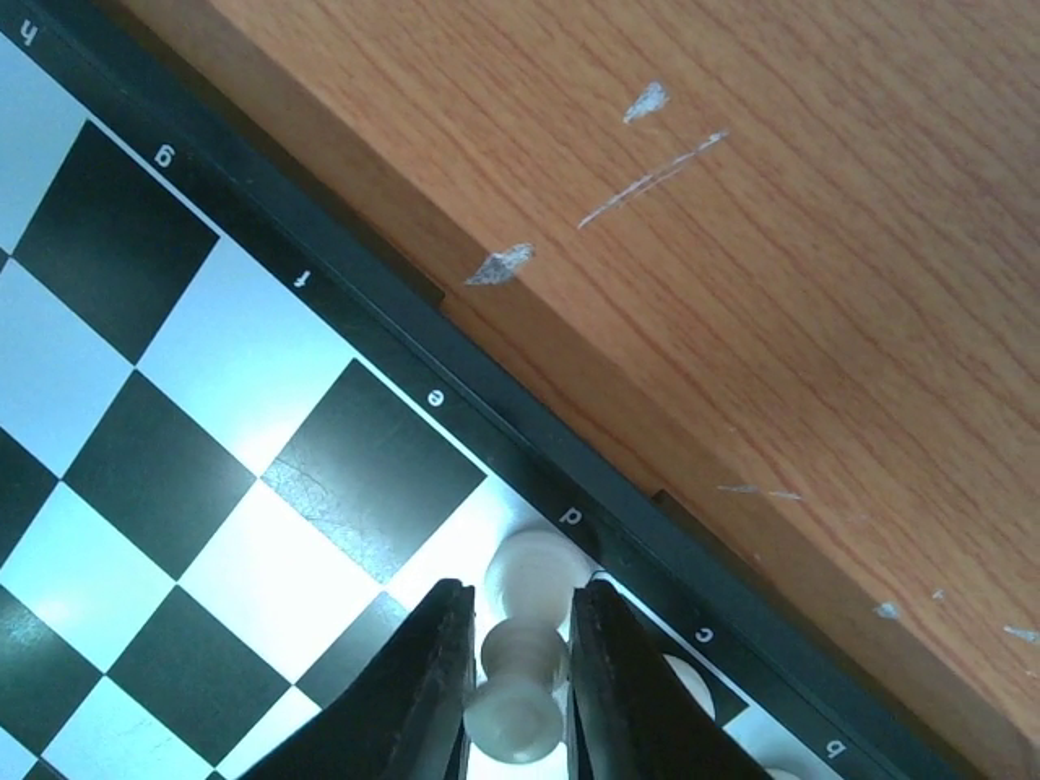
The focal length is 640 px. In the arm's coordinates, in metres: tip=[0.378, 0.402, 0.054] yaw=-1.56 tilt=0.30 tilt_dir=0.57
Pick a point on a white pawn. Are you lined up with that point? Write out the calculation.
White pawn: pixel (514, 719)
Going straight down, the gripper lands at: (527, 614)
Gap right in the image ≈ 0.002 m
Gap up in the image ≈ -0.001 m
Image right, in the arm's axes = (cos(yaw), sin(yaw)) = (cos(-1.56), sin(-1.56)) = (0.011, -1.000)
Image up, in the arm's axes = (-sin(yaw), cos(yaw)) = (1.000, 0.011)
Move = gap right * image right + gap up * image up = 0.002 * (0.011, -1.000) + (-0.001) * (1.000, 0.011) = (-0.001, -0.002) m
Goal = tip + move = (0.378, 0.402) + (-0.001, -0.002) = (0.377, 0.400) m
Length of the move = sqrt((-0.001)^2 + (-0.002)^2) = 0.002 m
Lined up (within 0.02 m)? 0.002 < 0.02, so yes
